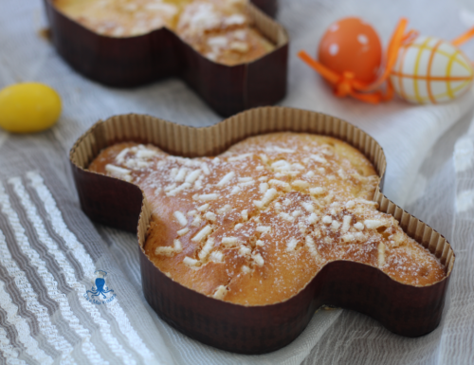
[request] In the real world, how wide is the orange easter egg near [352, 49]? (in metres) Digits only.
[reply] 0.039
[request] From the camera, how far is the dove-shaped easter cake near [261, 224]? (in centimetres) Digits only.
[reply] 38.8
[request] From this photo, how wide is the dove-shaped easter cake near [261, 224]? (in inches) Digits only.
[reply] 4.6
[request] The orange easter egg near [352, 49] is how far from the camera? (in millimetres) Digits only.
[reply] 500
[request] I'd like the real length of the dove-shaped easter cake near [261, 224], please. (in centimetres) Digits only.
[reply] 18.3
